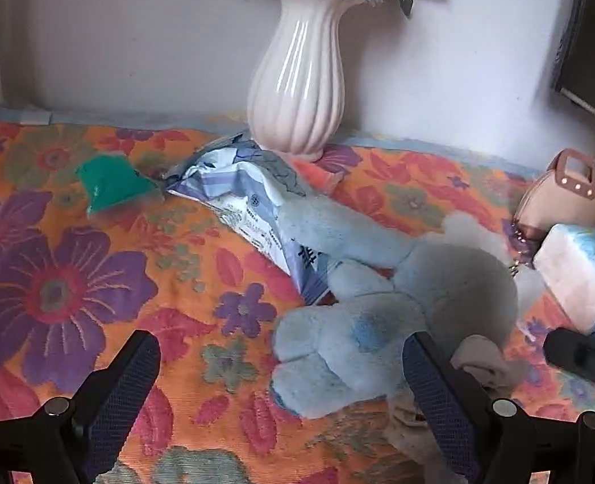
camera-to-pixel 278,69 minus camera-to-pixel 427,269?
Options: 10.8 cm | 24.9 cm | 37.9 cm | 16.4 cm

10.8 cm

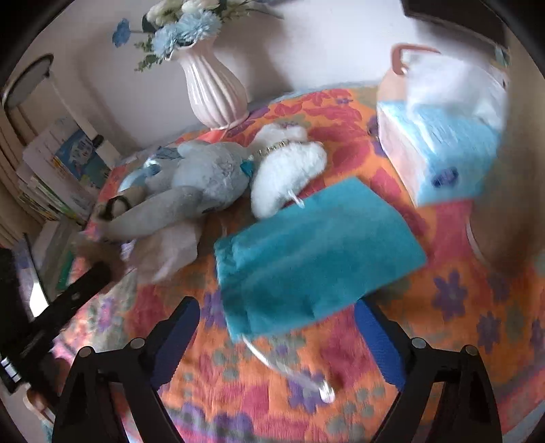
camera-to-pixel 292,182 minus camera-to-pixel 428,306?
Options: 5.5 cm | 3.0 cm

5.5 cm

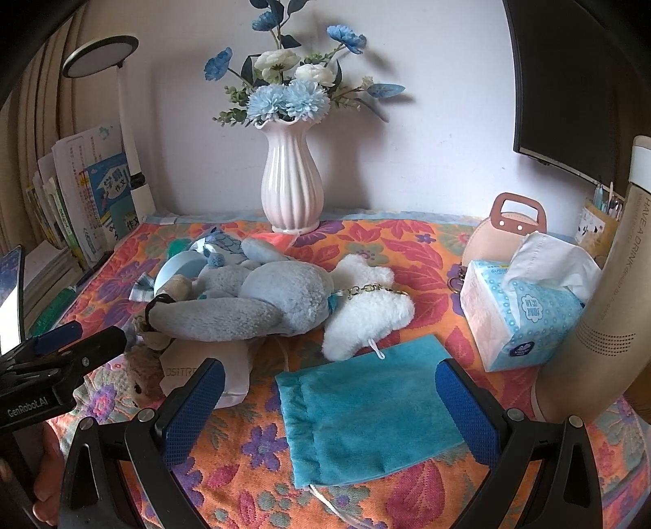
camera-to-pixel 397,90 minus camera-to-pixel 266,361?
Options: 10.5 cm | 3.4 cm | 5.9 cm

10.5 cm

